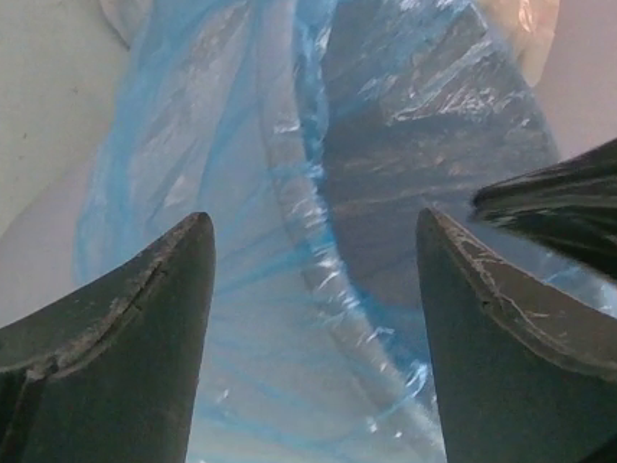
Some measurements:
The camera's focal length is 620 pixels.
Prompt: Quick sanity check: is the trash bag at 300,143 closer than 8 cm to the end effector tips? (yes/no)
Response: Yes

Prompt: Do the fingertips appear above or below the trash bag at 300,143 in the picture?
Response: Below

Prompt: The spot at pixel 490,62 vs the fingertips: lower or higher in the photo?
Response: Higher

